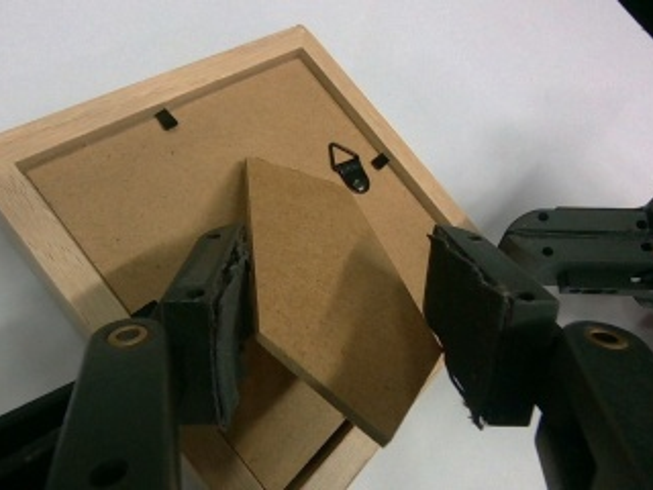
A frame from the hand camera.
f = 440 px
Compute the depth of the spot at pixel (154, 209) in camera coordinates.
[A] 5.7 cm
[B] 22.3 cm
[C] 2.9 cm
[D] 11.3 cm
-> D
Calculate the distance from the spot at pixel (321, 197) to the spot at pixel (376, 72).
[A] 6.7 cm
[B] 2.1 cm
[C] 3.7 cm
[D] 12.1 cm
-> D
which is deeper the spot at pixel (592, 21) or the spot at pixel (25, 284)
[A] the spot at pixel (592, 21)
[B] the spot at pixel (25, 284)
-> A
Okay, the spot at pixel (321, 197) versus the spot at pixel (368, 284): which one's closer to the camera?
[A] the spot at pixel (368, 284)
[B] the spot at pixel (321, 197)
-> A
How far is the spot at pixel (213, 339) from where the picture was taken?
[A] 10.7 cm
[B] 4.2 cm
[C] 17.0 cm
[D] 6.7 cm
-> D
